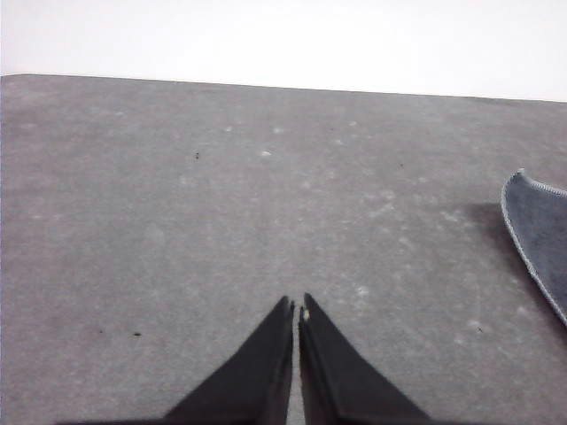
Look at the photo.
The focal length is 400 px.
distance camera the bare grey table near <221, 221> Roughly 35.5 centimetres
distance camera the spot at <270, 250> Roughly 32.7 centimetres
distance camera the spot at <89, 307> Roughly 26.4 centimetres
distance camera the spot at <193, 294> Roughly 28.0 centimetres
